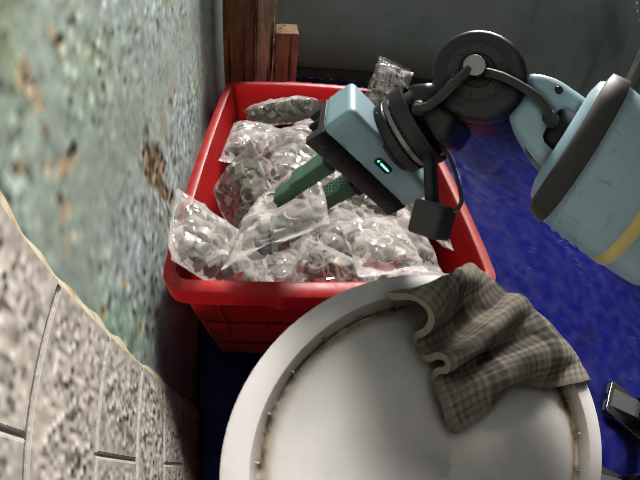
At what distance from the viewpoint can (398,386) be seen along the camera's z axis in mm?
214

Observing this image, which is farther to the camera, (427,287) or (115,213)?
(115,213)

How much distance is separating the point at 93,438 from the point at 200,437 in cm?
34.6

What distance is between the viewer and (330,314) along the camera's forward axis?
9.17 inches

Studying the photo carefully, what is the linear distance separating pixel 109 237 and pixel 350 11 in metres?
1.46

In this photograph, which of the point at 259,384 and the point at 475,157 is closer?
the point at 259,384

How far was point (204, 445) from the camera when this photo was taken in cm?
44.8

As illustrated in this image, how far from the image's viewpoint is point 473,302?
0.25 m

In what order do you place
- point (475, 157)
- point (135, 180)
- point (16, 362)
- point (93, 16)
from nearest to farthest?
point (16, 362)
point (93, 16)
point (135, 180)
point (475, 157)

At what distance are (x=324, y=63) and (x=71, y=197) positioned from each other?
150.7cm

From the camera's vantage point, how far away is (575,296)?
72.4cm

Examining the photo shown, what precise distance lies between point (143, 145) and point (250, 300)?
0.21m

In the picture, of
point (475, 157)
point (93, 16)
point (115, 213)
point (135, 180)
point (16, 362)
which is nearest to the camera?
point (16, 362)

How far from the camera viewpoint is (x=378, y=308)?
251mm

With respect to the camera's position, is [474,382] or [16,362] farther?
[474,382]

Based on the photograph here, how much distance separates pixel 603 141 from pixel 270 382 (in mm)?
245

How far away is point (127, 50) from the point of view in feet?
0.81

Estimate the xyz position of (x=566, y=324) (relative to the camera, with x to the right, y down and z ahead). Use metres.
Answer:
(0.637, 0.218, 0.663)

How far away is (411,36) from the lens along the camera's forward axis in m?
1.34

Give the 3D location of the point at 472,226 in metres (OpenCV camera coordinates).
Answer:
(0.226, -0.020, 0.451)

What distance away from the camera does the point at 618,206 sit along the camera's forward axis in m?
0.13

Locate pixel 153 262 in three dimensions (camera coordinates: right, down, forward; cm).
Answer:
(-20.2, 2.7, 36.3)
